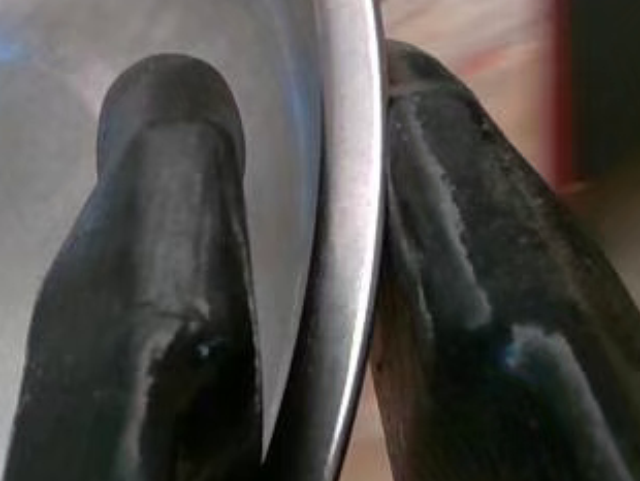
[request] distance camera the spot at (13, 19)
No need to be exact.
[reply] 16 cm
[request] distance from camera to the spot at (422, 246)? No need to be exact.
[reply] 6 cm
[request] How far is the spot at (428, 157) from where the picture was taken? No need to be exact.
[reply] 7 cm
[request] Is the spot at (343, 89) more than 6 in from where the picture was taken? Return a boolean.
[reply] false
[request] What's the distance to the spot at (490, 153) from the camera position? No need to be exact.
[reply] 7 cm
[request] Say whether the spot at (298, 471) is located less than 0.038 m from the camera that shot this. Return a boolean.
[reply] false
